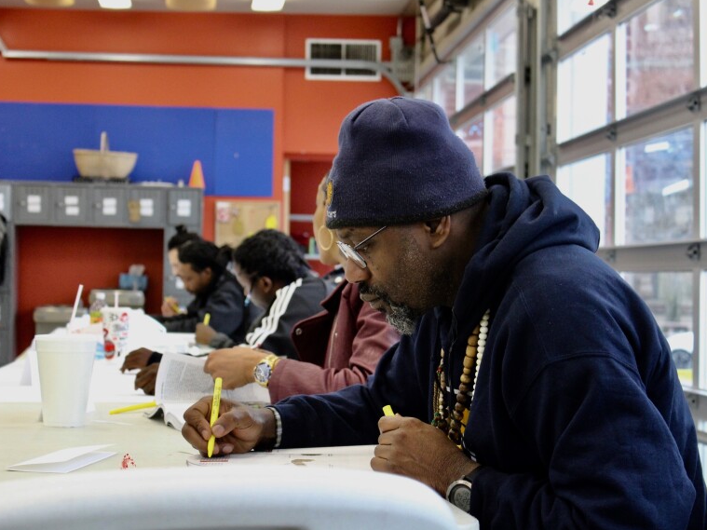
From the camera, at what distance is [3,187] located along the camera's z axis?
903 cm

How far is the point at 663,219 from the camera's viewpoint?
432cm

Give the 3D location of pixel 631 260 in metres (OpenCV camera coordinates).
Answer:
(1.43, -0.02, 4.60)

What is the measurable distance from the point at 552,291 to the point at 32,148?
9349mm

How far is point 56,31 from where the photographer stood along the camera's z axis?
986 centimetres

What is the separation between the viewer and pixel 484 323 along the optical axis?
4.64 feet

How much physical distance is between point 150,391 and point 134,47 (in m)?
7.95

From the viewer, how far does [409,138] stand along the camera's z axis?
1.48 meters

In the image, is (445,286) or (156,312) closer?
(445,286)

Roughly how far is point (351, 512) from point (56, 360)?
154 centimetres

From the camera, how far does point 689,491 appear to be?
3.80 feet

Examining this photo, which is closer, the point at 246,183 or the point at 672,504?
the point at 672,504

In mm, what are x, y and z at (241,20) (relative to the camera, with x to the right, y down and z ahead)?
(-1257, -2744, 10004)

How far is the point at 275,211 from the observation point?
9.83 m

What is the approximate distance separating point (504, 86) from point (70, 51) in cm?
541

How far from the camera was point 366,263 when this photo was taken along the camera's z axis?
1.58 m

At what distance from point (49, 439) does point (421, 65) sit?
8.26 metres

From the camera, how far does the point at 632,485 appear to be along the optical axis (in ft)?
3.57

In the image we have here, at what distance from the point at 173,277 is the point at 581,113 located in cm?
495

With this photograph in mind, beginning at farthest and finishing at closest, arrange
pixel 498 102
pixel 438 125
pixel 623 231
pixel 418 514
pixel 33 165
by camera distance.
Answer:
pixel 33 165 > pixel 498 102 > pixel 623 231 > pixel 438 125 > pixel 418 514

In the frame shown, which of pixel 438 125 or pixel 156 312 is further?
pixel 156 312

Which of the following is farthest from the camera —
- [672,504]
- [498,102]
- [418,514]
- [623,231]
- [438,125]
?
[498,102]

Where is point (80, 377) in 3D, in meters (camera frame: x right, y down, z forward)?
(-0.62, 0.26, 2.04)
